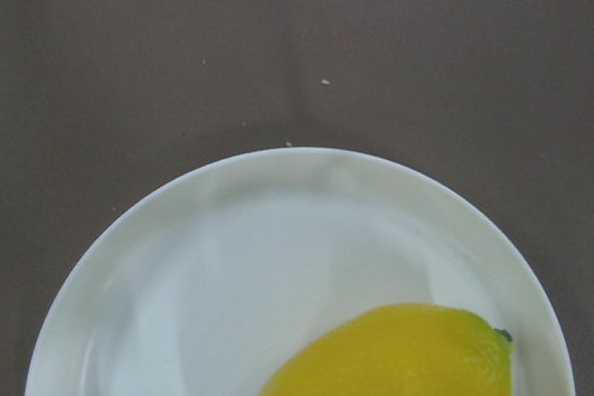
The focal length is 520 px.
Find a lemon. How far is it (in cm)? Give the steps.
Location: (409, 373)
Edge pixels: (275, 373), (509, 373)
Size in the image = 509 - 275 = 234 px
Real size ~ 7.4 cm
Depth = focal length * real size / size in the image = 520 * 7.4 / 234 = 16.4 cm
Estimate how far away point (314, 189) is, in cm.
18.2
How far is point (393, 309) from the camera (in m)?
0.17
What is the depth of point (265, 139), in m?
0.19
